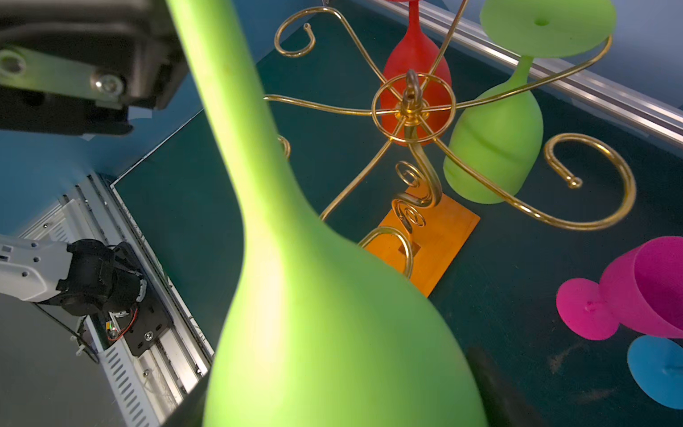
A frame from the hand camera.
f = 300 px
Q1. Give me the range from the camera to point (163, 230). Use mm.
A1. Around 590 millimeters

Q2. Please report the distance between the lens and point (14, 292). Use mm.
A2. Around 378 millimeters

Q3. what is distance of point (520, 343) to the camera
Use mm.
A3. Around 419 millimeters

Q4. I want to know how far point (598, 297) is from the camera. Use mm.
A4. Around 419 millimeters

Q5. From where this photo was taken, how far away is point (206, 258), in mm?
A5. Around 550 millimeters

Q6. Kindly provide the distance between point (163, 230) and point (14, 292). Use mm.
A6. Around 227 millimeters

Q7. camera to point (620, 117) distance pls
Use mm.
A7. Around 459 millimeters

